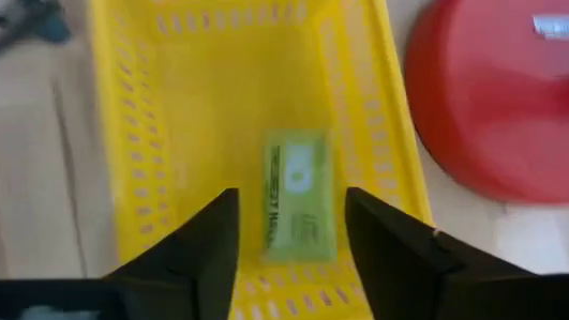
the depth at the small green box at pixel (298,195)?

I'd estimate 162 mm.

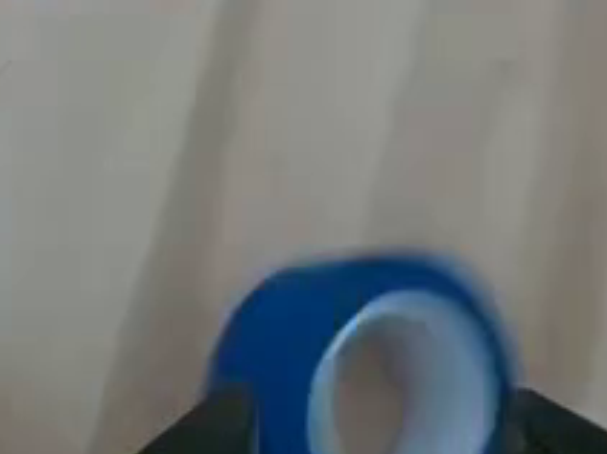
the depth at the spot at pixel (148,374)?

I'd estimate 182 mm.

